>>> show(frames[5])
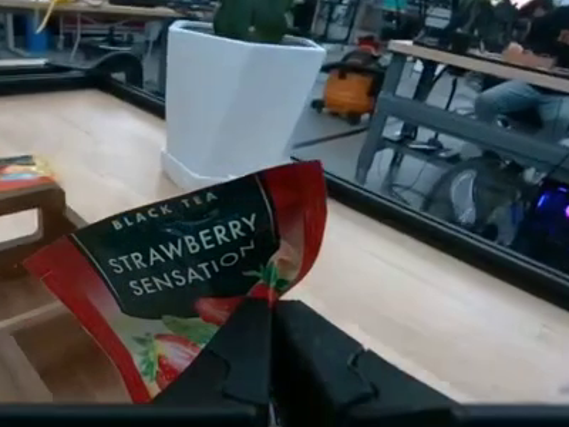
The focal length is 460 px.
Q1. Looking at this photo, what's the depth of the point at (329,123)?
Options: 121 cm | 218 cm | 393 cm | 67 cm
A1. 393 cm

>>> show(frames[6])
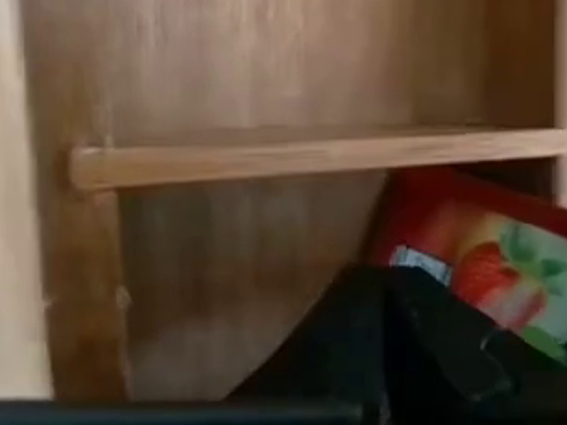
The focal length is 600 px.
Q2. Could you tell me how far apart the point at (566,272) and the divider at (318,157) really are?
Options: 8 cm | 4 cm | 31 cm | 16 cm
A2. 4 cm

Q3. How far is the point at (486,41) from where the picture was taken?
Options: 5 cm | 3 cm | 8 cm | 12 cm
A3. 12 cm

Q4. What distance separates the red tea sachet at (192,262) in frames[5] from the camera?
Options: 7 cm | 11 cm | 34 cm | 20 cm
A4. 11 cm

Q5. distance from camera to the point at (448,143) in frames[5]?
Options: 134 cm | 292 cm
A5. 292 cm

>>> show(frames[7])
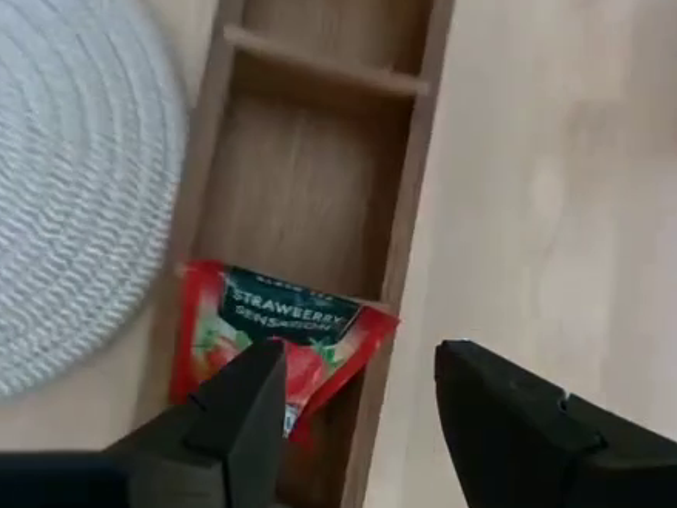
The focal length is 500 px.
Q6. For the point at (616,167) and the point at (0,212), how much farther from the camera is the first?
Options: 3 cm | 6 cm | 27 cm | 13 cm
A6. 6 cm

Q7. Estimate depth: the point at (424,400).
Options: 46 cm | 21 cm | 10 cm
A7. 21 cm

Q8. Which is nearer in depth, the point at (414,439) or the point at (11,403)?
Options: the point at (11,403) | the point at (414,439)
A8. the point at (11,403)

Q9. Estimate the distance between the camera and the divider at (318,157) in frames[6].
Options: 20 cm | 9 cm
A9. 9 cm

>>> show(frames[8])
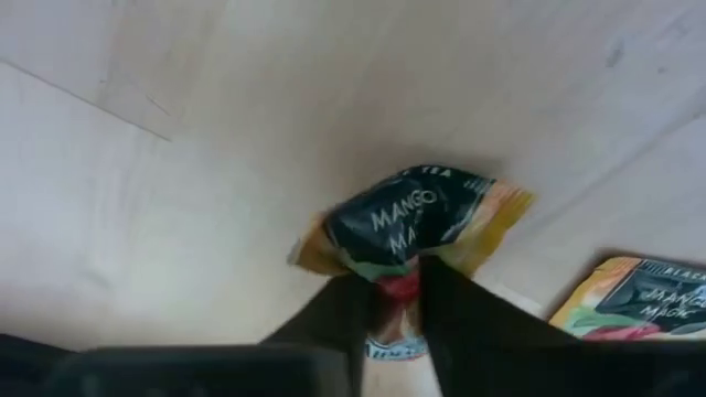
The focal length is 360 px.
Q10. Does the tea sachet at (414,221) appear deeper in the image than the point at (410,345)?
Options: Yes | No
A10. No

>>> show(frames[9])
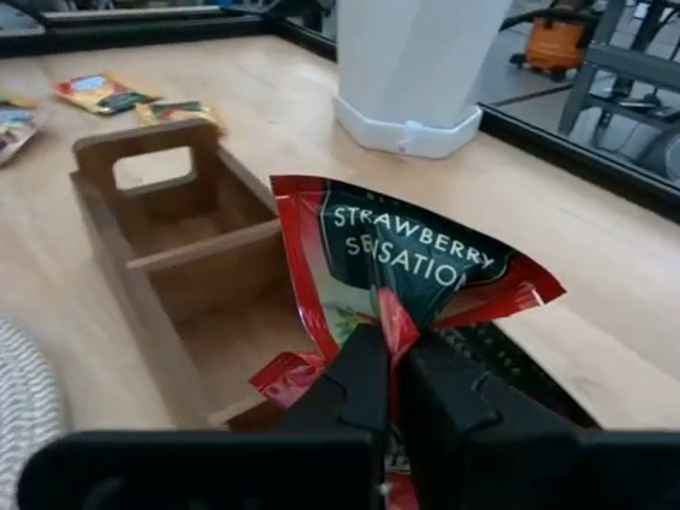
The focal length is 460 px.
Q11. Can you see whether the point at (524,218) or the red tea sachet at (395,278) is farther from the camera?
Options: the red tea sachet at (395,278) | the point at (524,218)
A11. the point at (524,218)

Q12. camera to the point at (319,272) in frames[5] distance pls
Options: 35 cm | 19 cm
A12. 35 cm

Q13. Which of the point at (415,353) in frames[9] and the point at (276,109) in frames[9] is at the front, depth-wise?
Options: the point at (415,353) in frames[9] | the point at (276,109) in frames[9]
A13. the point at (415,353) in frames[9]

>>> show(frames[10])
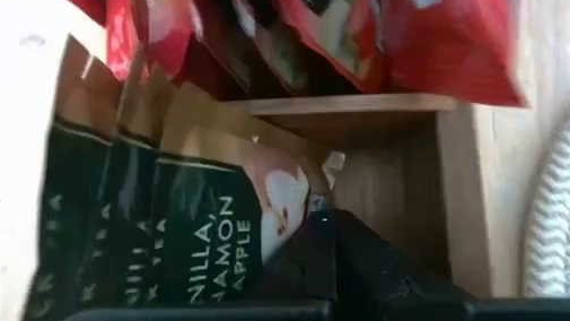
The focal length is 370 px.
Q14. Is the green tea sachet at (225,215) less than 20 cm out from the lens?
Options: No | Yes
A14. Yes

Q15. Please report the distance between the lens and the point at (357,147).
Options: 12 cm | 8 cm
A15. 12 cm

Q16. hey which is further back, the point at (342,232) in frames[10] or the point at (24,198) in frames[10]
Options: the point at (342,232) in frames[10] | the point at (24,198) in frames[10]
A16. the point at (24,198) in frames[10]

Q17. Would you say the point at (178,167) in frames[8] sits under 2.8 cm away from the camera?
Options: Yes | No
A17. No

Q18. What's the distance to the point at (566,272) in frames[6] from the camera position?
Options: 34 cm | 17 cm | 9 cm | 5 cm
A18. 9 cm

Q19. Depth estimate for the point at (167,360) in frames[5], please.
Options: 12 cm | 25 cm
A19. 12 cm

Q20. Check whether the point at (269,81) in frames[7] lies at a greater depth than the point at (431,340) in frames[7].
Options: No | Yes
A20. No

